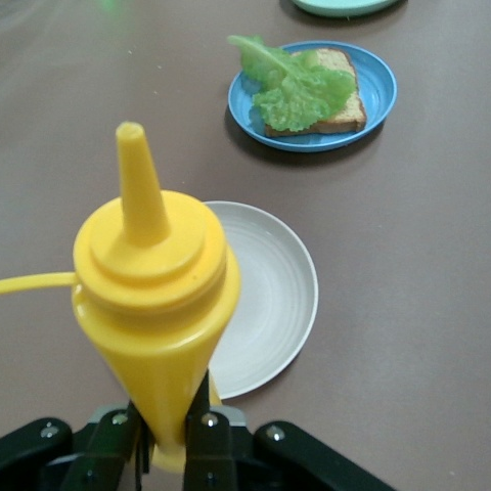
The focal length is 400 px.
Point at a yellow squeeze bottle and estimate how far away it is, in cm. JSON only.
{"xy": [155, 294], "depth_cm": 8.6}
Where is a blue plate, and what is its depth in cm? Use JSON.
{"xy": [378, 89], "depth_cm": 47.9}
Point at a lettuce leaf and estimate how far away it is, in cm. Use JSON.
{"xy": [301, 92], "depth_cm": 46.1}
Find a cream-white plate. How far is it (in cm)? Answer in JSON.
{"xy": [267, 331], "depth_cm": 35.1}
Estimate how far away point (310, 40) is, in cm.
57.9
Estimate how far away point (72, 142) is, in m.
0.549
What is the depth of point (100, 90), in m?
0.603
